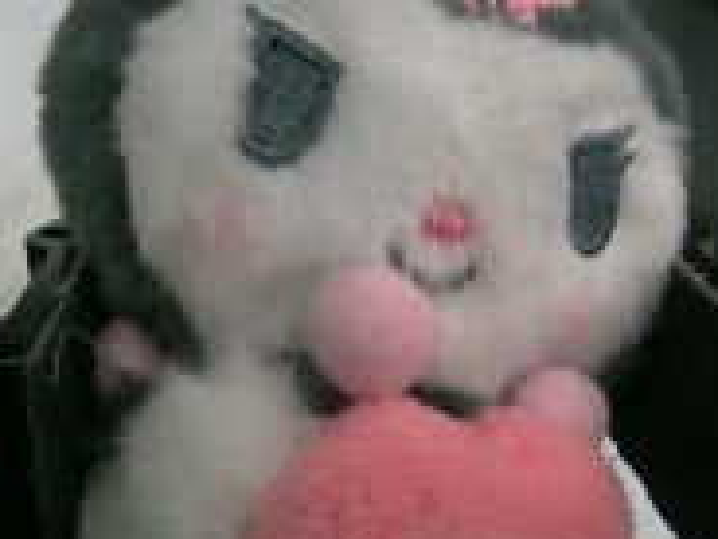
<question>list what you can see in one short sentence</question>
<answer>there's a grey and white plush character with a pink fuzzy heart-like piece and pink pom-poms, with black parts on both sides.</answer>
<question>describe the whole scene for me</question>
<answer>a soft character with a white face and a dark grey hood fills most of the view, tilted a bit to one side. it has stitched grey eyes, a small pink nose and a little smile, with a fuzzy pink shape in front of it. there are black parts at the left and right edges and a pale surface in the upper left.</answer>
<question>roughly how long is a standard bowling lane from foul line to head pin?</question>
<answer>about 18 metres (60 feet)</answer>
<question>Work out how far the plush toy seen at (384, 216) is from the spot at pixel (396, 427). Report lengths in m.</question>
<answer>About 0.020m</answer>
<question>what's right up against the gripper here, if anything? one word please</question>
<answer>plush</answer>
